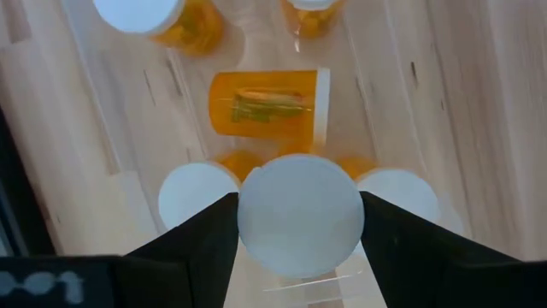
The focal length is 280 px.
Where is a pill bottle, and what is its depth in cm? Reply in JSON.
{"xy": [299, 213], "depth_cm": 9.9}
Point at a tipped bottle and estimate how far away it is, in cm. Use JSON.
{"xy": [269, 104], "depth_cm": 15.5}
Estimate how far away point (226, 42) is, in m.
0.192
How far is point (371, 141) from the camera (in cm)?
18.9
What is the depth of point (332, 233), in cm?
9.9
